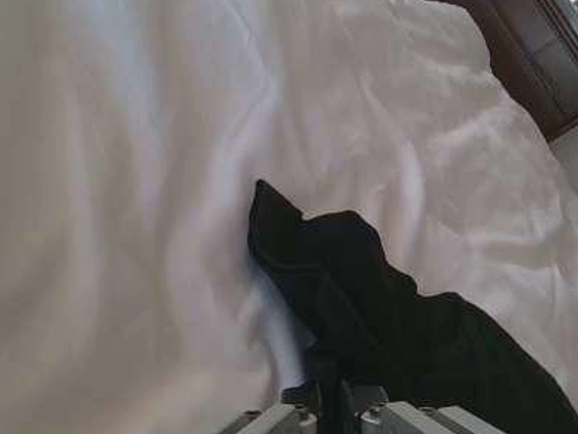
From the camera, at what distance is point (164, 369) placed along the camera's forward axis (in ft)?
0.579

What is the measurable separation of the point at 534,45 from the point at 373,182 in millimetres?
2775

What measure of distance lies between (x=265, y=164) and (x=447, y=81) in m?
0.607

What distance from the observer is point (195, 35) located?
0.934 feet

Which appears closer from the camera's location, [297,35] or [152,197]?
[152,197]

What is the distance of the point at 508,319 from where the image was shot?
44.5cm

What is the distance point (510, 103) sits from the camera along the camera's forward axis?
1333 millimetres

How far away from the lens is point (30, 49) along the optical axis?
19.4cm

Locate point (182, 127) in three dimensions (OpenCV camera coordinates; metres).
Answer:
(-0.044, -0.037, 0.250)

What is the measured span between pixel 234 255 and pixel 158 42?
0.329 ft

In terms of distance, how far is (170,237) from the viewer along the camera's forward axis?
210mm

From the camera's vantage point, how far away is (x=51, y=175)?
0.179m

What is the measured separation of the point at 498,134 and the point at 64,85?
818 mm

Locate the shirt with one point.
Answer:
(414, 330)

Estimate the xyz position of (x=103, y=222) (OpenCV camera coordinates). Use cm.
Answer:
(-5.9, 0.2, 18.8)

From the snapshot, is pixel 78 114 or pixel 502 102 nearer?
pixel 78 114

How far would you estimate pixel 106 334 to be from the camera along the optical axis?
165 millimetres

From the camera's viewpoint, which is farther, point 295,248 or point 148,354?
point 295,248
